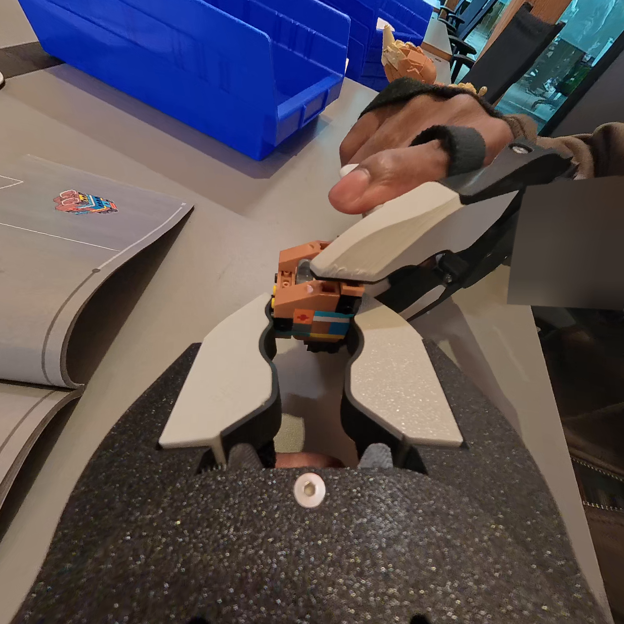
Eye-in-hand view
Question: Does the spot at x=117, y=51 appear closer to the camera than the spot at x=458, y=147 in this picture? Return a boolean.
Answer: false

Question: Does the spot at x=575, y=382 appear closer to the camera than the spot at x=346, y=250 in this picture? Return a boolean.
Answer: false

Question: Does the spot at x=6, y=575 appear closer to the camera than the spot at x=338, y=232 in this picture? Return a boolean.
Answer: true

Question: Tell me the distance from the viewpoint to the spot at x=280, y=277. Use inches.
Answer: 4.4 inches

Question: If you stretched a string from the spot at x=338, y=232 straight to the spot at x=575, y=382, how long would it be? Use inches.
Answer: 10.6 inches

